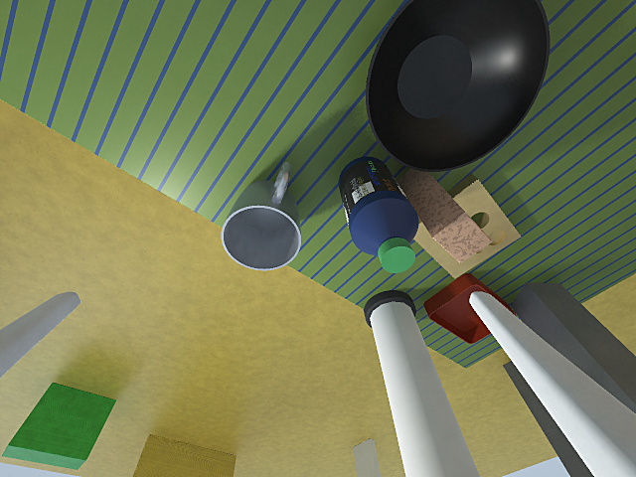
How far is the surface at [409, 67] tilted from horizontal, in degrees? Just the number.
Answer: 0
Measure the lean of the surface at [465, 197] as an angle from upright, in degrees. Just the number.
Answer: 89
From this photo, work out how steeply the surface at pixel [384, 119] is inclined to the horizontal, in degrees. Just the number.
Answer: 47
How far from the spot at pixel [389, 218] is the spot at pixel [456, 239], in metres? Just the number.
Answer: 0.08
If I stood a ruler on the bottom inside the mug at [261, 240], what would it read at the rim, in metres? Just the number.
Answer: 0.08
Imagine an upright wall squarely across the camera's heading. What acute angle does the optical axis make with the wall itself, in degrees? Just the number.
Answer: 35
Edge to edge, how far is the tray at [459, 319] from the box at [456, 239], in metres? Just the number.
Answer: 0.17
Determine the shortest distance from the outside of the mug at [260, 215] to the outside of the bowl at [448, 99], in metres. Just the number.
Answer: 0.09
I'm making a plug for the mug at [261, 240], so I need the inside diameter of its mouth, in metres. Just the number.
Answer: 0.09
